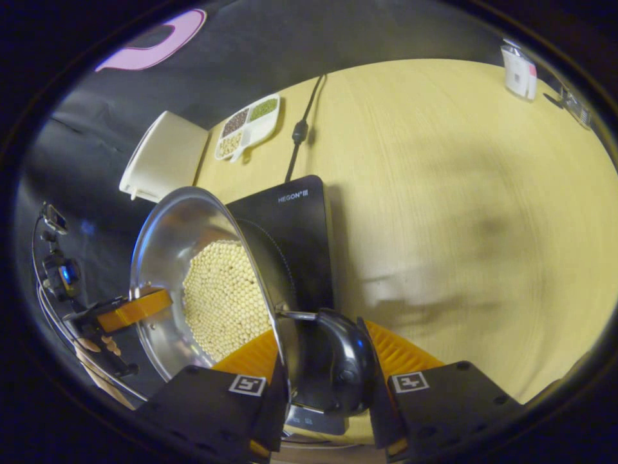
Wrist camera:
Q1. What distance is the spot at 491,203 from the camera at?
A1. 11.1 centimeters

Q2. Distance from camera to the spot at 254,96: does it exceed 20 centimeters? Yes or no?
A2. yes

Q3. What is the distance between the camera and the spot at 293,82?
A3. 25.2 centimeters

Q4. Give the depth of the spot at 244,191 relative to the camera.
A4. 23.8 centimeters

